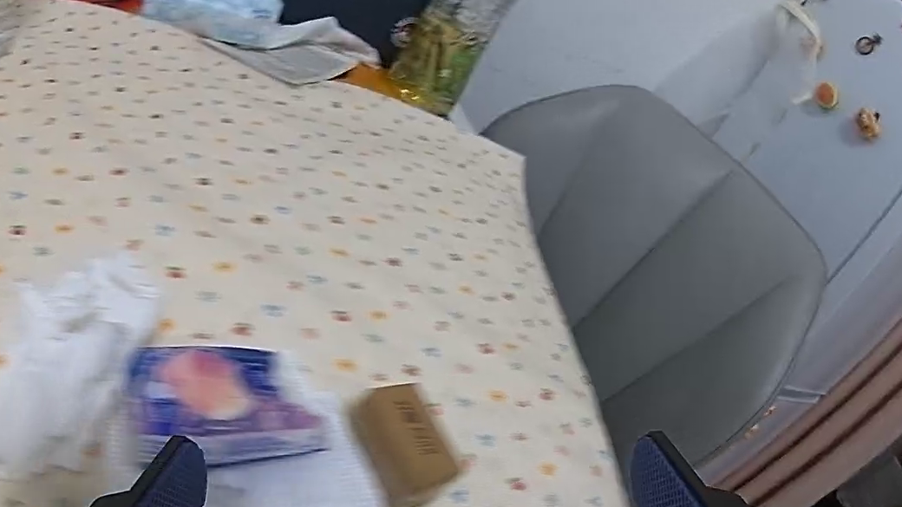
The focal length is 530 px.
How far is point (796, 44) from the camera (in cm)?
85.6
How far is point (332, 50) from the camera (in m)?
0.563
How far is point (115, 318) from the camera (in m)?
0.197
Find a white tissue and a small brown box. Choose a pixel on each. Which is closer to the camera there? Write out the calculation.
White tissue: at (80, 331), depth ≈ 17.2 cm
Small brown box: at (403, 440), depth ≈ 20.0 cm
Depths: 17.2 < 20.0
Answer: white tissue
